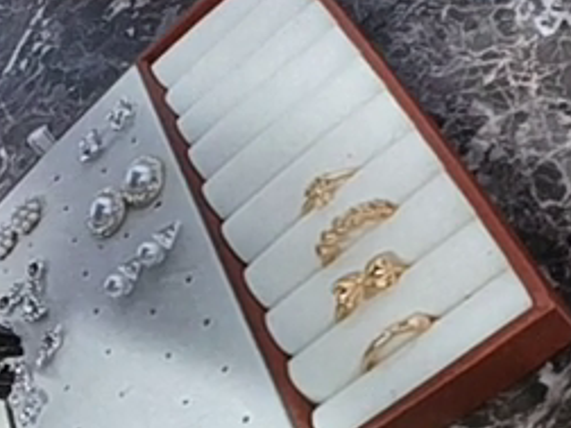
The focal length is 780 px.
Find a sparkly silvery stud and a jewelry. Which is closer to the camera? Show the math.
Sparkly silvery stud: pixel (105, 211), depth ≈ 22.3 cm
Jewelry: pixel (365, 216), depth ≈ 17.6 cm
Depths: 17.6 < 22.3
Answer: jewelry
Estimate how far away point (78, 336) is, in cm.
21.9
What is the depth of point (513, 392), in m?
0.169
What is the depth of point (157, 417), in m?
0.194
